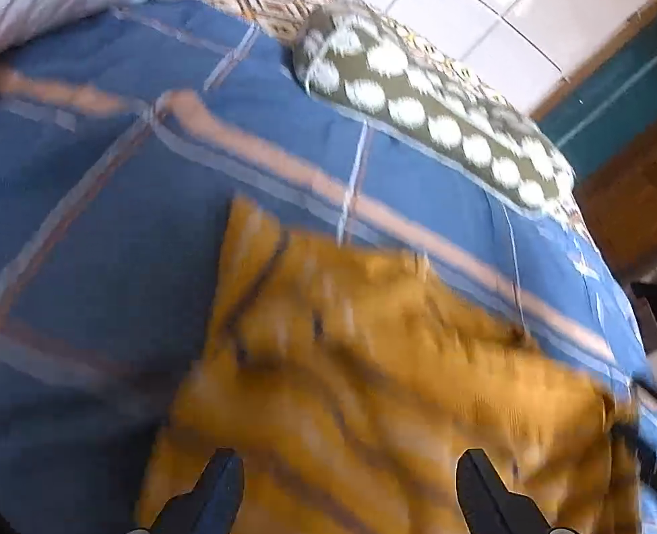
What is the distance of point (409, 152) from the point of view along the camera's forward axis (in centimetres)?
48.3

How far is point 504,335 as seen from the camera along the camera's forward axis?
13.48 inches

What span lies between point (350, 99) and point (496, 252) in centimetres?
23.8

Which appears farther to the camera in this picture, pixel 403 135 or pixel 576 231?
pixel 576 231

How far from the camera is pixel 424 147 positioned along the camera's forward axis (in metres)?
0.488

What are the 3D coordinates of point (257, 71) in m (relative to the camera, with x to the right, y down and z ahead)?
(-0.081, -0.225, 0.431)

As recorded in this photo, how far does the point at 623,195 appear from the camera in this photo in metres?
2.471

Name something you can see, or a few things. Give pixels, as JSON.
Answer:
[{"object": "mustard striped sweater", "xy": [355, 381]}]

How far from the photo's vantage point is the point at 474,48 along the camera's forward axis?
1.755 metres

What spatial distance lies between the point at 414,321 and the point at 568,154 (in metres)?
3.352

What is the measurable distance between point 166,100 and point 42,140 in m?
0.105

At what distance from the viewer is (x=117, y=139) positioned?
10.16 inches

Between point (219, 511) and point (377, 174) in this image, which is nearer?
point (219, 511)

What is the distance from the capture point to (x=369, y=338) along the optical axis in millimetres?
237

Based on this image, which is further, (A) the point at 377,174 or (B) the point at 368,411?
(A) the point at 377,174

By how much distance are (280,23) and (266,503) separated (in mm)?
712

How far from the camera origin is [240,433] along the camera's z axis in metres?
0.169

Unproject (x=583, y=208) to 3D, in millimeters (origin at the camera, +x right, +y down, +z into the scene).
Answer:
(1980, -547, 2805)
